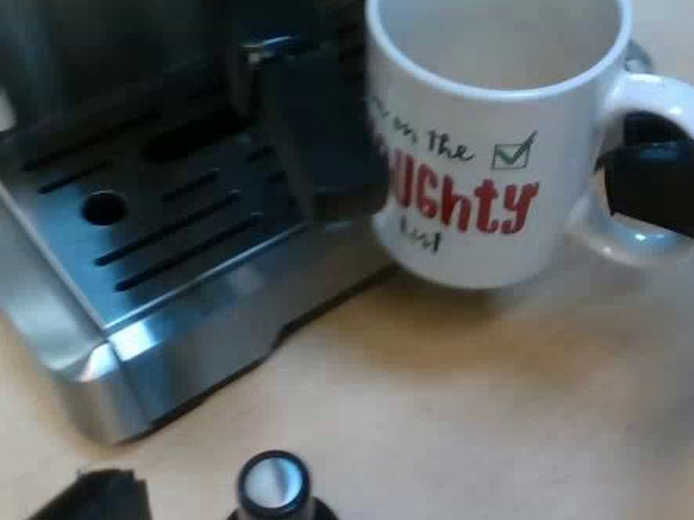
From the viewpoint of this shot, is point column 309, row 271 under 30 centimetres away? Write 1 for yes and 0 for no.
0
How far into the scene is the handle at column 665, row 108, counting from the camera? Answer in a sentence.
The handle at column 665, row 108 has a depth from the camera of 28.6 centimetres.
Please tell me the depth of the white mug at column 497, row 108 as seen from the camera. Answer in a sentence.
The range from the camera to the white mug at column 497, row 108 is 27.9 centimetres.
